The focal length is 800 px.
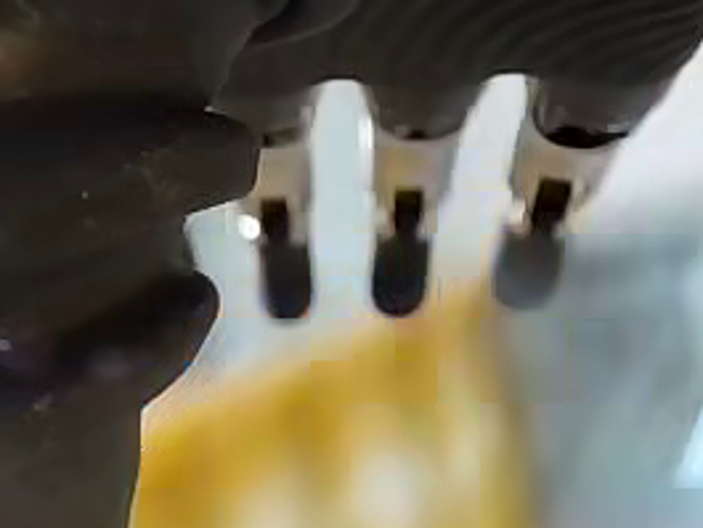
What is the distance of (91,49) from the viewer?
6.1cm

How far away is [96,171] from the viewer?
6.1 centimetres

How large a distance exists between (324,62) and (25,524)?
68 millimetres

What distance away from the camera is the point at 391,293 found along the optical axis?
0.188m

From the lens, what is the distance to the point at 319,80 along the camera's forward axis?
0.371 feet

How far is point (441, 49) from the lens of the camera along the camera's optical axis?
4.03 inches

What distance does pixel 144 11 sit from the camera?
0.063 metres

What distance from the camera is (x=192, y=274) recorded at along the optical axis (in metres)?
0.076

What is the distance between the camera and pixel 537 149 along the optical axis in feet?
0.471

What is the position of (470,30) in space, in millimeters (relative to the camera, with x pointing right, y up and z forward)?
(14, 26, 99)

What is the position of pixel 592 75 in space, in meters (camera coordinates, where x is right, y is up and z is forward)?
(0.030, 0.022, 0.107)

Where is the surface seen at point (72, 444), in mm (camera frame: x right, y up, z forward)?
(-23, -15, 64)

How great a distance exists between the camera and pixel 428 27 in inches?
3.90
